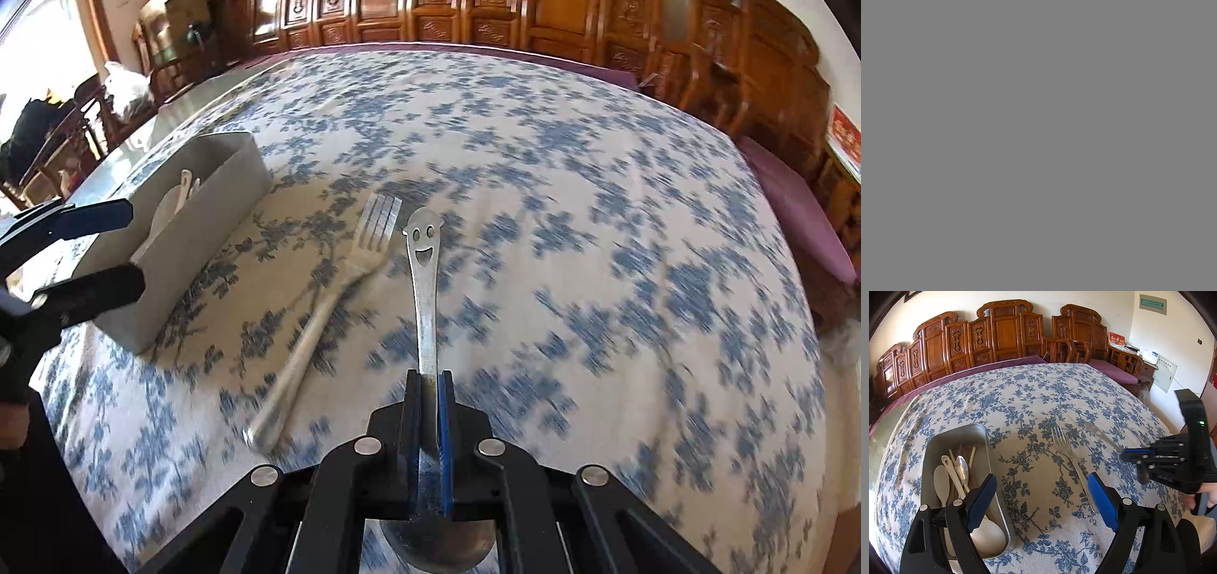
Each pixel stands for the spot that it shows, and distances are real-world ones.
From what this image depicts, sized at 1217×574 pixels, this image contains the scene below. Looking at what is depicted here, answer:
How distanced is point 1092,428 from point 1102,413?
3.21 inches

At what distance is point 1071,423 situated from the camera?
30.4 centimetres

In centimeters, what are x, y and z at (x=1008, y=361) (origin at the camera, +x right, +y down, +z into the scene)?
(-30.0, -67.6, 99.5)

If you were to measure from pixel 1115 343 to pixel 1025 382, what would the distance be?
157.8 centimetres

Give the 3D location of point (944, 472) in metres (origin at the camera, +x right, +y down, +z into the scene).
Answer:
(-0.172, 0.058, 0.181)

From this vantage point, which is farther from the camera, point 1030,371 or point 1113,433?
point 1030,371

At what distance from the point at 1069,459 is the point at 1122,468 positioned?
110mm

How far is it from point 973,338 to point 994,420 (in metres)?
1.12

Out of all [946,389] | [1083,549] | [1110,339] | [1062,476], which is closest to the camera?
[1083,549]

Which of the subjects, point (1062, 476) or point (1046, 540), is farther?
point (1062, 476)

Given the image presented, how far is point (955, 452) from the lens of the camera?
9.02 inches

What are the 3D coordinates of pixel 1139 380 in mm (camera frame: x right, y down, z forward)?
(1134, -683, 1154)

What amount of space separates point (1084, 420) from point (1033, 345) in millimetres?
1119

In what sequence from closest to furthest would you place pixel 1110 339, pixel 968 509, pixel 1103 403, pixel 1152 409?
pixel 968 509 < pixel 1103 403 < pixel 1110 339 < pixel 1152 409

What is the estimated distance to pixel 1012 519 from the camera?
0.16 m

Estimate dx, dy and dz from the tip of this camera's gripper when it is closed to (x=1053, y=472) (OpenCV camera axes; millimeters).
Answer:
(18, 21, 88)

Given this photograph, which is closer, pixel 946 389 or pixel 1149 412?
pixel 1149 412

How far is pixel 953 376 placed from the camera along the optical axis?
0.85 m

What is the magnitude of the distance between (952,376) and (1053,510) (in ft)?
3.95

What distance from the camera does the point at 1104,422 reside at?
31.4cm

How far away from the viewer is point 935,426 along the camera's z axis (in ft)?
0.91

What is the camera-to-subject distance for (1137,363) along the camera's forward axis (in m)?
0.92

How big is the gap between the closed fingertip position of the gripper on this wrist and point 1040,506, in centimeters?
8.1

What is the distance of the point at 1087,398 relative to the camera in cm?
38.6

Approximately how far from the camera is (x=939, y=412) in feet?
1.07

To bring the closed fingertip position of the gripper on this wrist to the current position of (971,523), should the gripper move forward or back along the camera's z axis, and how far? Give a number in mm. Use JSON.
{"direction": "back", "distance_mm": 70}

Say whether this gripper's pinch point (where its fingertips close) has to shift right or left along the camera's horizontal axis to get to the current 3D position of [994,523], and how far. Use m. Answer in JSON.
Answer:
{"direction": "left", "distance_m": 0.061}
